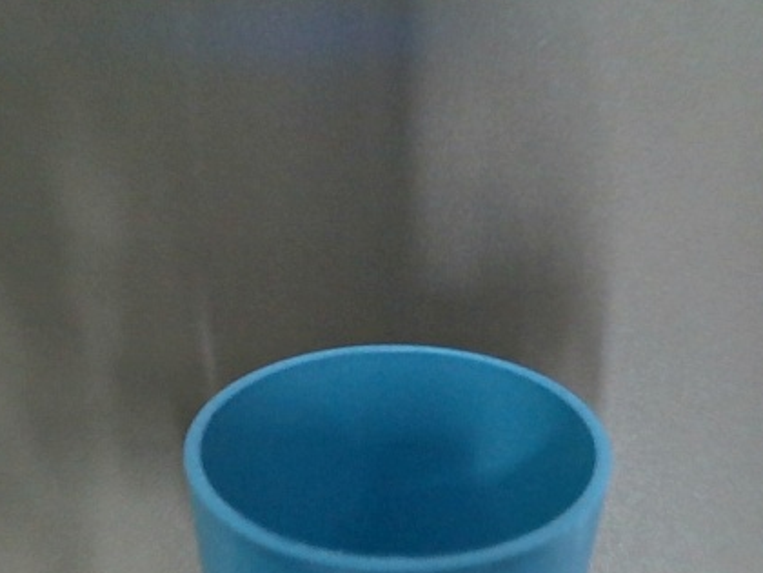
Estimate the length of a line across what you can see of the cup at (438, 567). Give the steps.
Actual size ~ 6.8 cm
Opposite edges: (202, 567), (585, 567)
Size in the image = 585 - 202 = 383 px
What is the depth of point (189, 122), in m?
0.164
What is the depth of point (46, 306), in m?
0.170
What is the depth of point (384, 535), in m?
0.171
